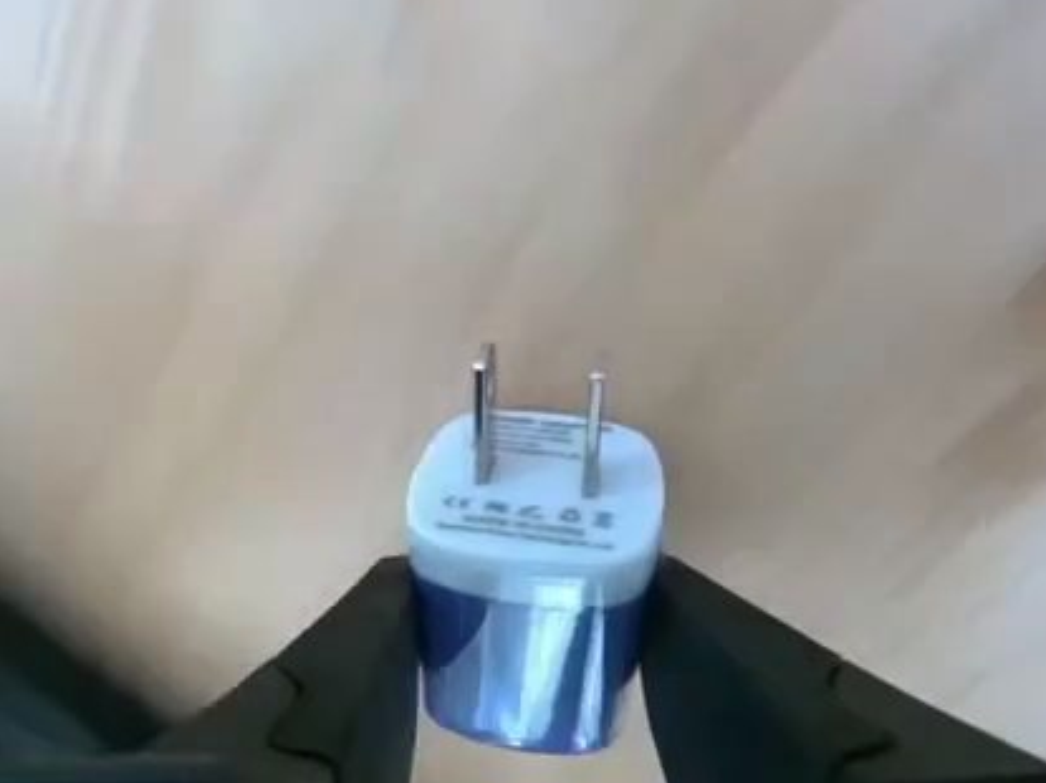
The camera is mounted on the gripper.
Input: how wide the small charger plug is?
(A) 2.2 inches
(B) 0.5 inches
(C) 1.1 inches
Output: (C) 1.1 inches
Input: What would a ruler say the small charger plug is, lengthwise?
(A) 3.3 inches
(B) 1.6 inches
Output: (B) 1.6 inches
